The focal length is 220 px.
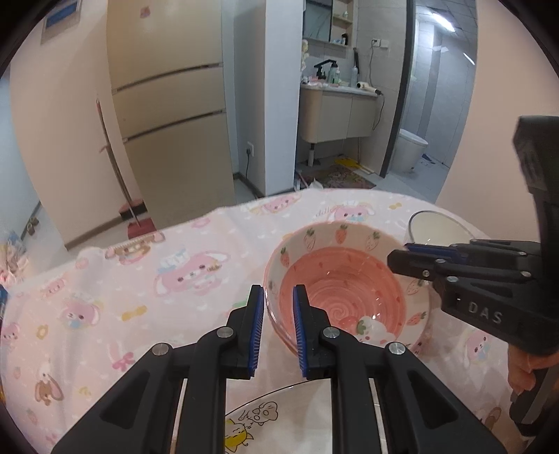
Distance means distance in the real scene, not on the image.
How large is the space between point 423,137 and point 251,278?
11.875ft

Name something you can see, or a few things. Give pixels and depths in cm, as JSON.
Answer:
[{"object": "pink strawberry-patterned bowl", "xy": [335, 290], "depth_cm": 18.5}]

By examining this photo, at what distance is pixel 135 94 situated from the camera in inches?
23.57

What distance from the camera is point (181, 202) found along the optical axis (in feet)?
3.525

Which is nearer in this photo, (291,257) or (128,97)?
(291,257)

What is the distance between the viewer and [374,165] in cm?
194.3

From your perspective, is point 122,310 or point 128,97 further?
point 128,97

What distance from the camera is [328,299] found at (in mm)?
181

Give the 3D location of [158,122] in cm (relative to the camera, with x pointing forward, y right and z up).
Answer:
(74.5, -53.4, 50.6)

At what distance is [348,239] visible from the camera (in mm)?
181

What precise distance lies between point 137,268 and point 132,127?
0.835 meters

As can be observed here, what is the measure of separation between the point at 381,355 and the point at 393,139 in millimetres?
2127

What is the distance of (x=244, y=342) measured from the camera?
75 millimetres

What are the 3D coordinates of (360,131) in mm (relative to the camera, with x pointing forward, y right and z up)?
(1565, 679, 876)

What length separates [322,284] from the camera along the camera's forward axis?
0.187 meters

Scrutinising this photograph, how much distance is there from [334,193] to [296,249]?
0.208 m

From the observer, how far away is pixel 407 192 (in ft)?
5.796
